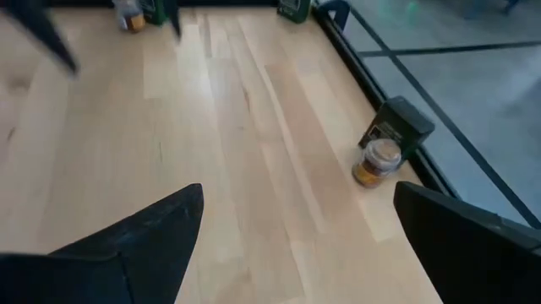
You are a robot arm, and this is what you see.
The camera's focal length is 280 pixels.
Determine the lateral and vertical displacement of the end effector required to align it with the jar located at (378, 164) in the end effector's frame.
right: 11.0cm, down: 6.4cm
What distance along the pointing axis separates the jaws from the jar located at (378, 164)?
about 18.6cm
